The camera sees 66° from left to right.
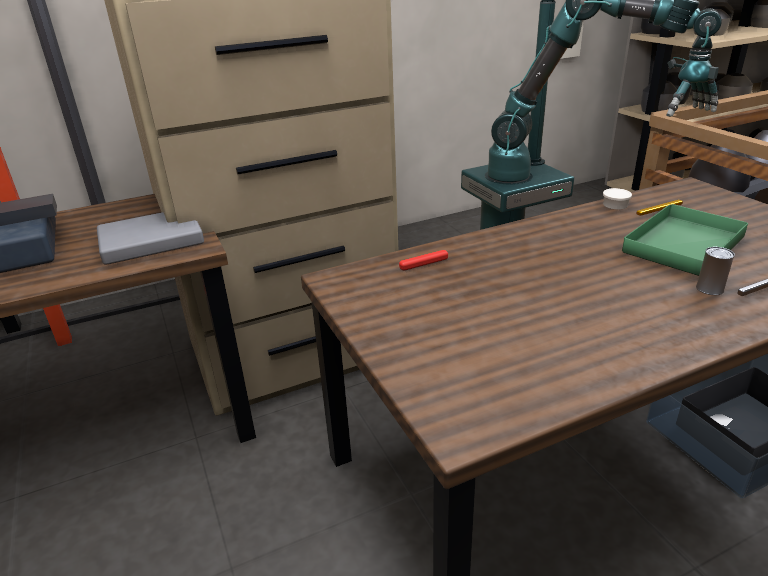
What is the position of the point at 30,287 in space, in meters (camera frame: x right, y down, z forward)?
(-0.996, -0.001, 1.658)

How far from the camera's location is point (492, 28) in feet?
11.277

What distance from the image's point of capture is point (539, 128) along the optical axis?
7.324 ft

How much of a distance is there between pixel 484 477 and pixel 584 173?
292.6cm

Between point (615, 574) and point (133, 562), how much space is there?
141.7 centimetres

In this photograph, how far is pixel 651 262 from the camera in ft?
5.643

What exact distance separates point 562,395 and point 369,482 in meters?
0.970

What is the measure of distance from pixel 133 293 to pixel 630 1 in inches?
105.05

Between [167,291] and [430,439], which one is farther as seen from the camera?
[167,291]

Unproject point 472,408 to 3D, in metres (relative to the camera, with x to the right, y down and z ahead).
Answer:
(0.183, 0.249, 1.218)

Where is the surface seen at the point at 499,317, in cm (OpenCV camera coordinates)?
(29.5, 7.5, 150.4)

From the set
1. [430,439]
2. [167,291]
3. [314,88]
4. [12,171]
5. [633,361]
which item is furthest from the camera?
[167,291]

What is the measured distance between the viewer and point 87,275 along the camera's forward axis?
5.598 ft

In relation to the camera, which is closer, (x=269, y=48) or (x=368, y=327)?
(x=368, y=327)

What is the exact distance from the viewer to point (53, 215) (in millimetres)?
1842

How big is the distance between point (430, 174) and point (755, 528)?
8.340 feet

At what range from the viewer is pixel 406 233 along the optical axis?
12.070 ft

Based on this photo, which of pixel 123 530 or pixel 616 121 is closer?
pixel 123 530

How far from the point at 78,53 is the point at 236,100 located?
1329 mm

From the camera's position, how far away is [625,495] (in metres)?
1.910

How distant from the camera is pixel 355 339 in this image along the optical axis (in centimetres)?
144.7

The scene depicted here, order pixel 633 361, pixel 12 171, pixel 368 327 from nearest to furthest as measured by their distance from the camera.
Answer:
pixel 633 361, pixel 368 327, pixel 12 171

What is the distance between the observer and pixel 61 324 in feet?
8.956
